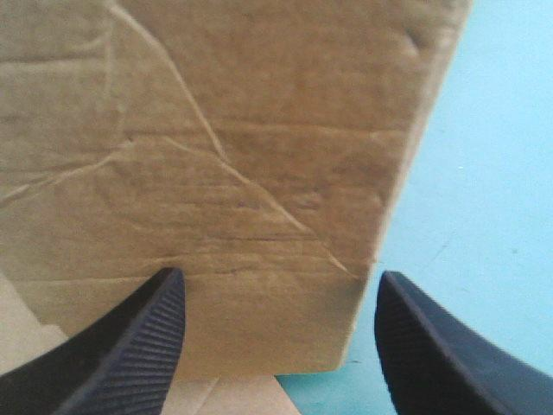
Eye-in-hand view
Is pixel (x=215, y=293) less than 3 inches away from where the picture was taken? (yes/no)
no
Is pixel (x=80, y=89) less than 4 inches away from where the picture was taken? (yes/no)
yes
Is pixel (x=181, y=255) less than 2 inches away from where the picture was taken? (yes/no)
no
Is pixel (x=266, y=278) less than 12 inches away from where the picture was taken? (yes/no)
yes
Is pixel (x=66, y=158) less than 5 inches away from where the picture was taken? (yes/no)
yes
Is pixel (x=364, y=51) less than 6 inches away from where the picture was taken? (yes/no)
yes
